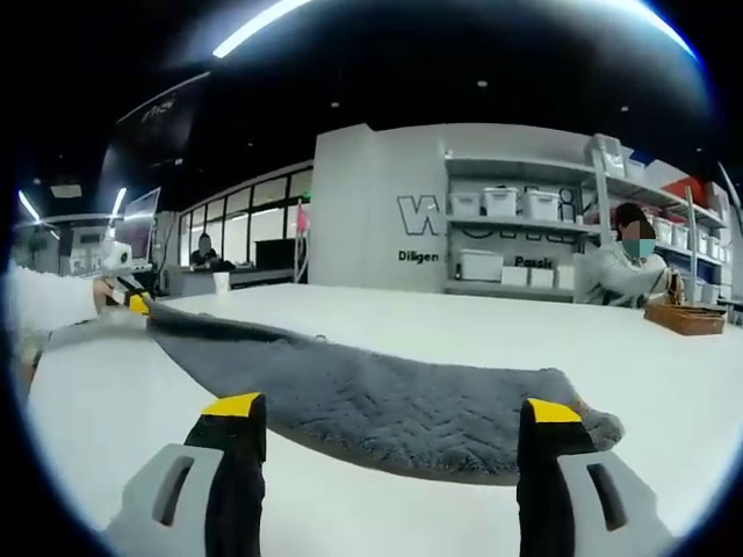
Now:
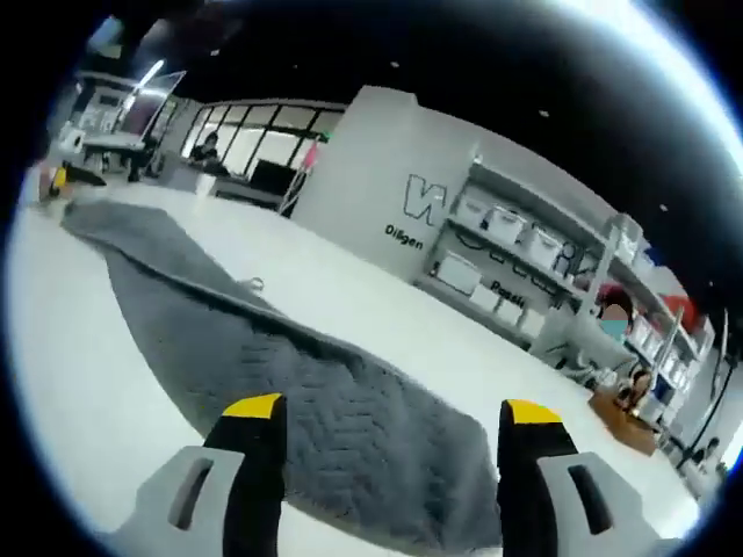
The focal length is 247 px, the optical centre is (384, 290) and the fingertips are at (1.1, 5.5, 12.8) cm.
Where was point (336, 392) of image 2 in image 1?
[422, 387]
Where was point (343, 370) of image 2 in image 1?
[420, 372]
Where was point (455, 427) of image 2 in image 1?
[534, 379]
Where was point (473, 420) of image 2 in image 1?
[550, 370]
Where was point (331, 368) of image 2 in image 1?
[411, 374]
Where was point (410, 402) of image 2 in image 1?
[485, 375]
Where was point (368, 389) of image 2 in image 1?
[446, 377]
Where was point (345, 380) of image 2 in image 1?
[424, 377]
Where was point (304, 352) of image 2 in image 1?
[383, 369]
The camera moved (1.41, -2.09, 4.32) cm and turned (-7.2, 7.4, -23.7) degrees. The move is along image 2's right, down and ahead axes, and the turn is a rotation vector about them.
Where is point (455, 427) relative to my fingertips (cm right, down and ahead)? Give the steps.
Match in image 1: (534, 379)
Lens distortion: large, but it mostly cancels out here
Without the rotation = (534, 379) rotated by (7.2, -7.4, 23.7) degrees = (452, 383)
Shift in y = 383 - 427 = -44 px
Pixels from centre = 383 - 290 = 93 px
Depth = (focal length × move down - pixels from centre × move ahead) / shift = (247 × (-2.09) - 93 × 4.32) / (-44) = (-516.23 - 401.76) / (-44) = -917.99 / (-44) = 20.9 cm
Right of the camera ≈ 7.0 cm
Down from the camera ≈ 13.6 cm
From the fingertips = (right, down, depth) - fingertips = (7.0, 13.6, 20.9) - (1.1, 5.5, 12.8) = (5.9, 8.1, 8.1) cm
Would the fingertips close on that exact spot? no
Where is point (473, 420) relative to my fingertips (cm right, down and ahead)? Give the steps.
Match in image 1: (550, 370)
Lens distortion: too large to triangulate
Depth by eye ≈ 22.4 cm
Right of the camera ≈ 9.4 cm
Down from the camera ≈ 13.9 cm
From the fingertips = (right, down, depth) - fingertips = (9.4, 13.9, 22.4) - (1.1, 5.5, 12.8) = (8.3, 8.4, 9.6) cm
Would the fingertips close on that exact spot? no
